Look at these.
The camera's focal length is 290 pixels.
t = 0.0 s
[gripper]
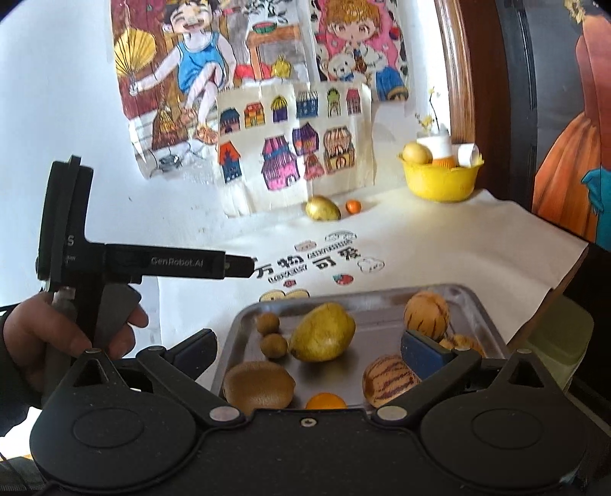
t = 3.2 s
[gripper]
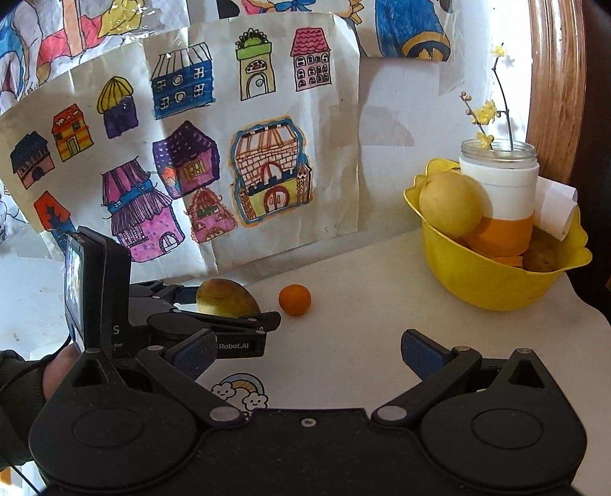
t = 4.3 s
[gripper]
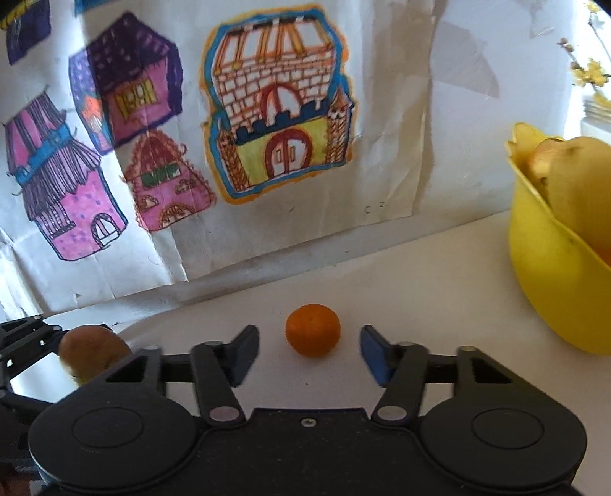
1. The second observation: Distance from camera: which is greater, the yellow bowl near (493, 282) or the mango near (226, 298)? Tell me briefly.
the mango
